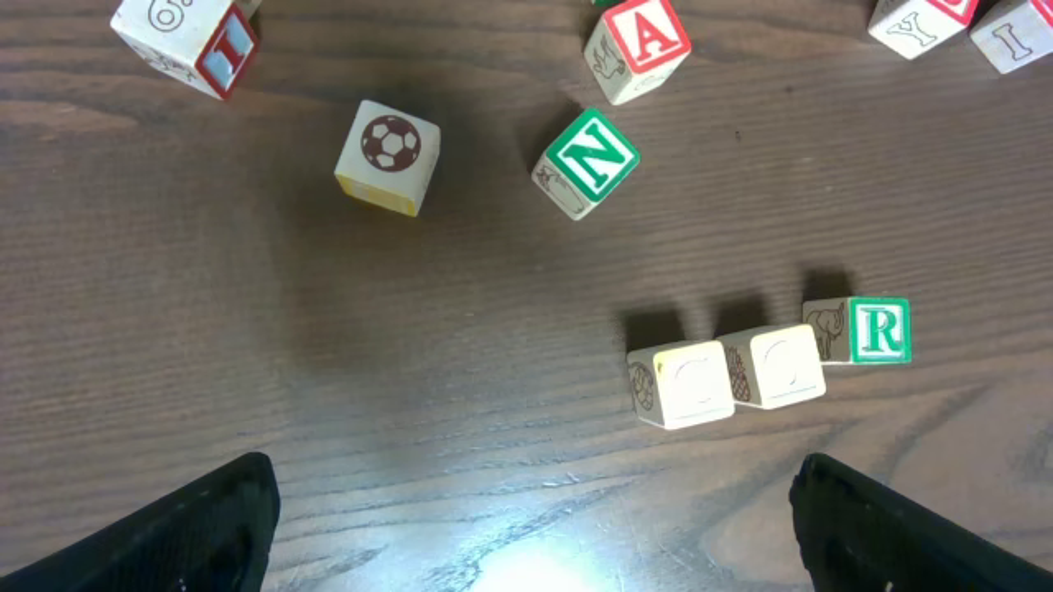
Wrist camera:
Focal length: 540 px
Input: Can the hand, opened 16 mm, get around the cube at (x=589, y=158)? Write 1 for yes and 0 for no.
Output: 0
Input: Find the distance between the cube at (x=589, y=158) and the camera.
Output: Measured from the camera, the cube at (x=589, y=158) is 20.7 cm away.
